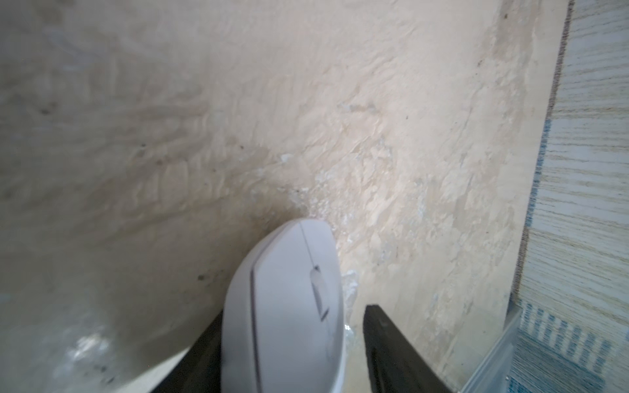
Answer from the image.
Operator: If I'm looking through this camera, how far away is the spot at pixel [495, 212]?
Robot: 23.7 centimeters.
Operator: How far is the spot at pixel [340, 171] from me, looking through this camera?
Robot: 10.8 centimeters.
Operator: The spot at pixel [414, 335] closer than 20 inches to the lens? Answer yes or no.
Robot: Yes.
